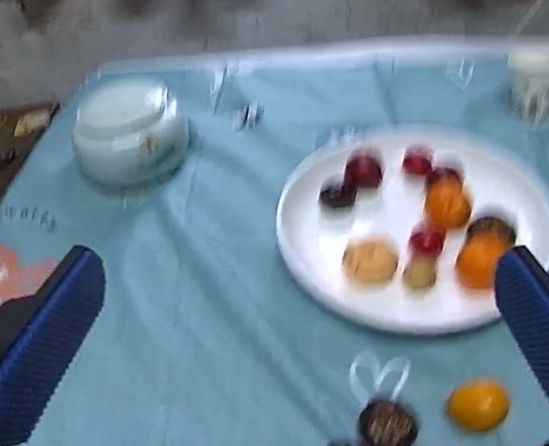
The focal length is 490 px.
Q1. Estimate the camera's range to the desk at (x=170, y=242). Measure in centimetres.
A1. 46.2 centimetres, roughly.

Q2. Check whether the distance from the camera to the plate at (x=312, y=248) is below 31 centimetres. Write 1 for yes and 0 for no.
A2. 0

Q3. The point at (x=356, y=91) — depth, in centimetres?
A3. It's 63.4 centimetres away.

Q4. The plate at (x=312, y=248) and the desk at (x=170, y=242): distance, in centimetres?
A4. Best guess: 13.6 centimetres.

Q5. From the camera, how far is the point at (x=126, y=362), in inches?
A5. I'd say 14.4 inches.

